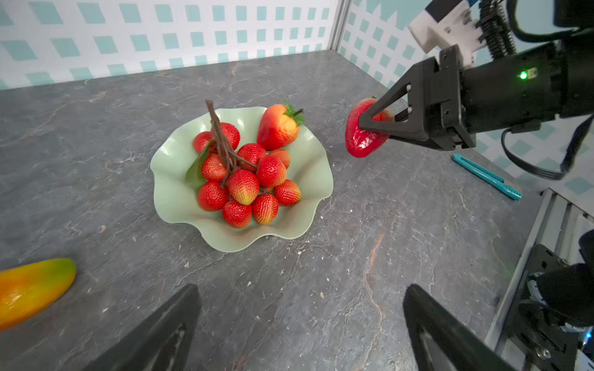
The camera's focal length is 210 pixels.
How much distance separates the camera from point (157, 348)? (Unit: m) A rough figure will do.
0.07 m
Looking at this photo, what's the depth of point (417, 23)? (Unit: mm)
222 mm
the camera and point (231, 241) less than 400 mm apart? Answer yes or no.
yes
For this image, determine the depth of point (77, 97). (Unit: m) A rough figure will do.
0.37 m
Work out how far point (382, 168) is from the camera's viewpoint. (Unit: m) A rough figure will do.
0.41 m
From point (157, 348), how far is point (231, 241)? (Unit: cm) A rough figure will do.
15 cm
